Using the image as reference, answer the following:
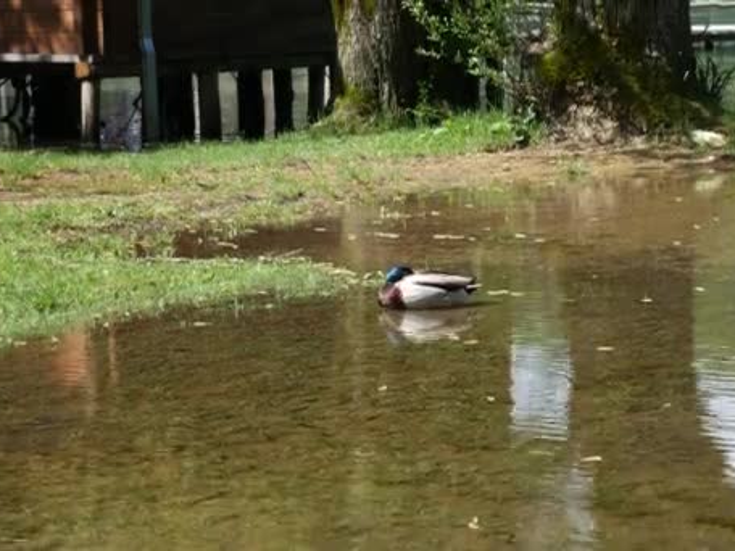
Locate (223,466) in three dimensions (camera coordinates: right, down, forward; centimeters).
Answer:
(-53, 70, 694)

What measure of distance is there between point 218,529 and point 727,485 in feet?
5.77

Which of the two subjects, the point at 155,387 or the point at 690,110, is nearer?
the point at 155,387

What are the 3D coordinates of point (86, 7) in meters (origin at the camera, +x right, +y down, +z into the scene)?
(-3.38, -3.22, 22.90)

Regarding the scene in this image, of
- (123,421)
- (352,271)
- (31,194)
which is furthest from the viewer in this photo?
(31,194)

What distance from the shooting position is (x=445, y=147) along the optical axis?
1860cm

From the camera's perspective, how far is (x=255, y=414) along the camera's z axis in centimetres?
776

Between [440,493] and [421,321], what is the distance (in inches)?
131

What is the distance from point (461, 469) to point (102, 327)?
3.29 m

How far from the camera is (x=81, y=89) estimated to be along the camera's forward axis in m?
25.2

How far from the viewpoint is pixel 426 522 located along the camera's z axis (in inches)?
242

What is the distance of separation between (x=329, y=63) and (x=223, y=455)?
777 inches

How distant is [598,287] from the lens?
10.6m

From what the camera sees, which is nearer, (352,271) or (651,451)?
(651,451)

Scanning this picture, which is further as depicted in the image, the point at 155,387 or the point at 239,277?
the point at 239,277

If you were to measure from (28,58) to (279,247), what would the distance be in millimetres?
11831

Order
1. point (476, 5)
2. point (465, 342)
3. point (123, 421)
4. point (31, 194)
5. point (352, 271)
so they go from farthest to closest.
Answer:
point (476, 5), point (31, 194), point (352, 271), point (465, 342), point (123, 421)

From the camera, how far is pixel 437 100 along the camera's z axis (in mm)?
22096

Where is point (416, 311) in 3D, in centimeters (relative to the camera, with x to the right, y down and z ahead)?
(26, 19, 1001)

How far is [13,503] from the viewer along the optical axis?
6.49m

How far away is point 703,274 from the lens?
10996mm

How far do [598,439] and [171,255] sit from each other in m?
5.37

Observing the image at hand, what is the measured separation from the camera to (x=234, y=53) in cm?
2524
